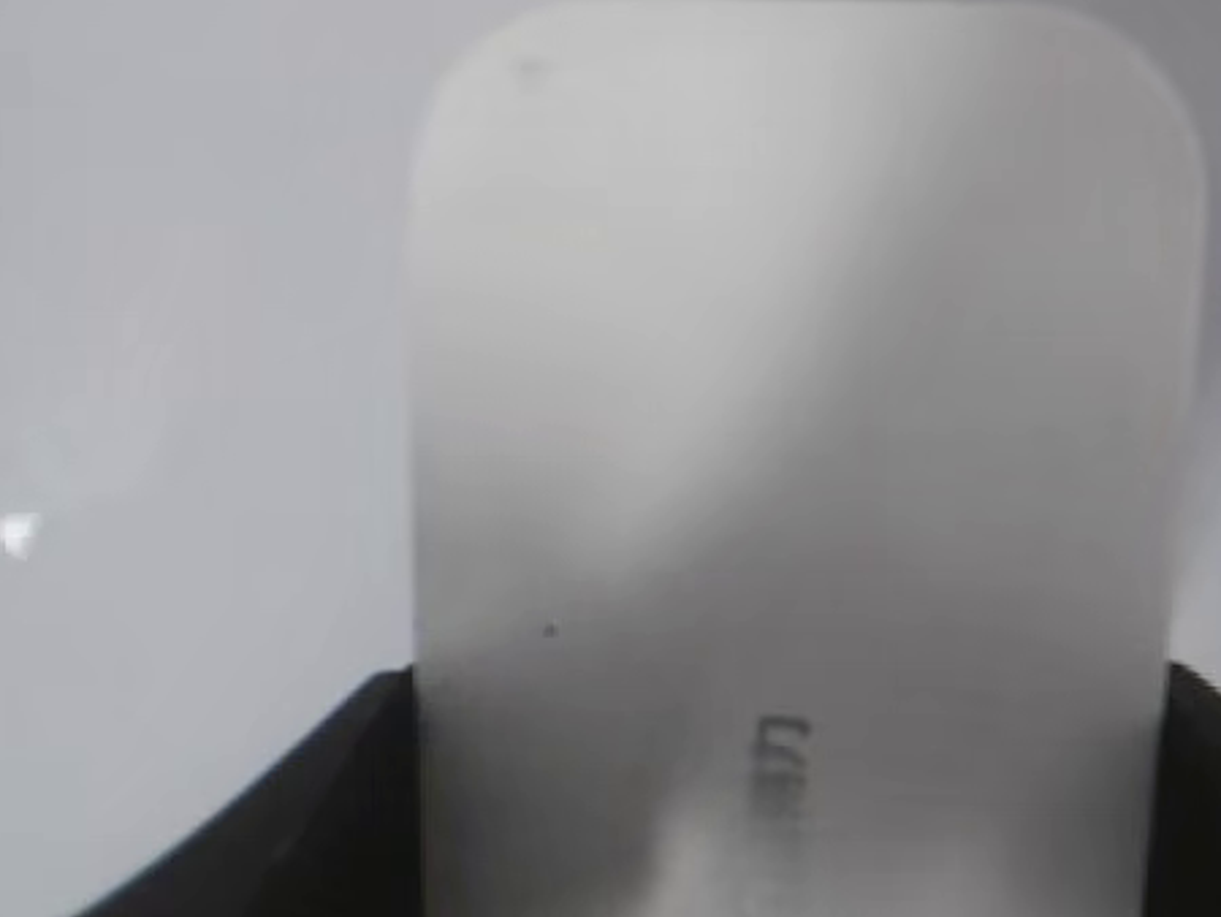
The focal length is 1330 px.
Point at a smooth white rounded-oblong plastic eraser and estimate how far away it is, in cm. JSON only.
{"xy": [809, 313], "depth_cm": 10.0}
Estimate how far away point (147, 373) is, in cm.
20.9
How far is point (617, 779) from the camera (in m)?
0.106
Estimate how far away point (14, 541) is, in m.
0.215
